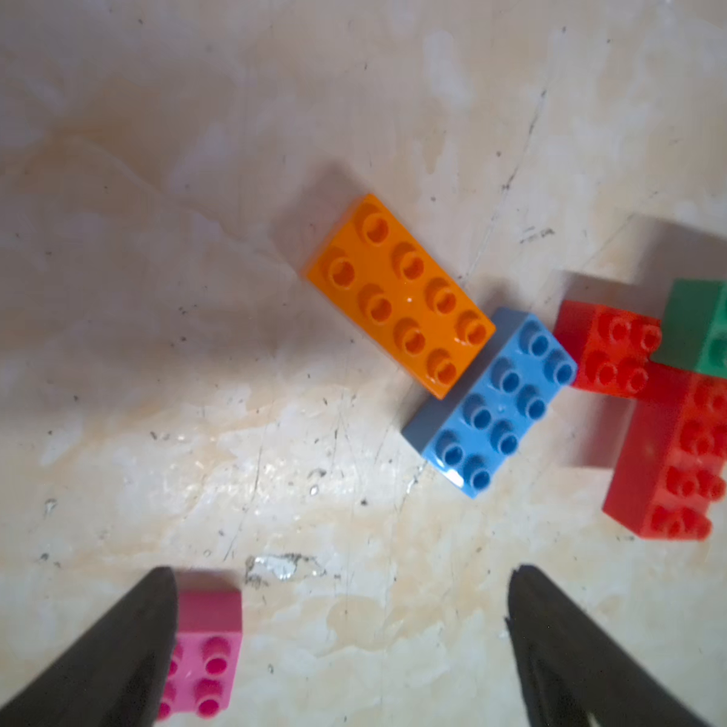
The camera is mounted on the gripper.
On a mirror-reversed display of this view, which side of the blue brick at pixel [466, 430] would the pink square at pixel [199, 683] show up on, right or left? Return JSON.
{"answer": "right"}
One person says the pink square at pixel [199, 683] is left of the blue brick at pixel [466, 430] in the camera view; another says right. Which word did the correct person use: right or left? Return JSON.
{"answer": "left"}
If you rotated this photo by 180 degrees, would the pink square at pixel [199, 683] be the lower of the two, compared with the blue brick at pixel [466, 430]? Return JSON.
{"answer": "no"}
